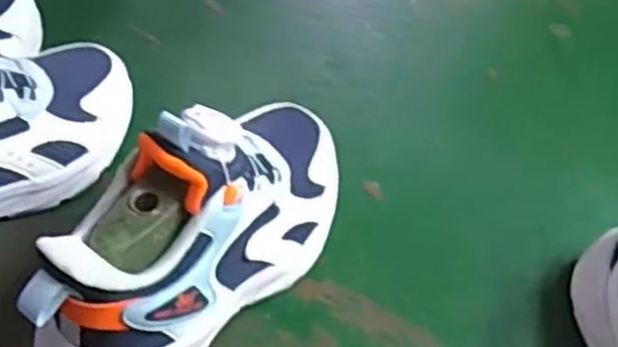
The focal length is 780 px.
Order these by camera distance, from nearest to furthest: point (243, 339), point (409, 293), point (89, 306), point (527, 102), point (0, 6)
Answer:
1. point (89, 306)
2. point (243, 339)
3. point (409, 293)
4. point (0, 6)
5. point (527, 102)

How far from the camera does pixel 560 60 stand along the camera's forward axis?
603 millimetres

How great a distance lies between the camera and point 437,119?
54.9 cm

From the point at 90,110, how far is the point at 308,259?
0.495 ft

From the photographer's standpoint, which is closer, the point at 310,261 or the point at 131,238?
the point at 131,238

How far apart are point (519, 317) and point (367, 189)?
0.113 meters

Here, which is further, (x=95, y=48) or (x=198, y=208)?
(x=95, y=48)

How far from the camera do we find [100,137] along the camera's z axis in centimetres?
44.3

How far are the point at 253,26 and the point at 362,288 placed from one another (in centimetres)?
24.4

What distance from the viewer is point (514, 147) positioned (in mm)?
535

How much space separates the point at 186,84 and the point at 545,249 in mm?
246

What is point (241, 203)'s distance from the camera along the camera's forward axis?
14.35 inches

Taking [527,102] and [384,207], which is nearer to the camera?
[384,207]

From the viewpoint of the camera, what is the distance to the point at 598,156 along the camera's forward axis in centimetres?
53.2

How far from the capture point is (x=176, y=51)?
551 mm

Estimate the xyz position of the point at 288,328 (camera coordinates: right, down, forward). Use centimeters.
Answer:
(-1.1, 8.1, 40.9)

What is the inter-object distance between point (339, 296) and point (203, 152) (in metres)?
0.135

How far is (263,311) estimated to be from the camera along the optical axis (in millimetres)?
413

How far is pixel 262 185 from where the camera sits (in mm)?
385

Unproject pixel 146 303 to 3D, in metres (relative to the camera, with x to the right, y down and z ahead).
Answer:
(-0.069, 0.055, 0.324)

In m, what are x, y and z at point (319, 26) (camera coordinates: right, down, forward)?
(0.008, -0.113, 0.603)

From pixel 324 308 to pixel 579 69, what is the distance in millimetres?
296

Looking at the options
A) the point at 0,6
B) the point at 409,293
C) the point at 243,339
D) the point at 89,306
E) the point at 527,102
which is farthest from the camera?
the point at 527,102
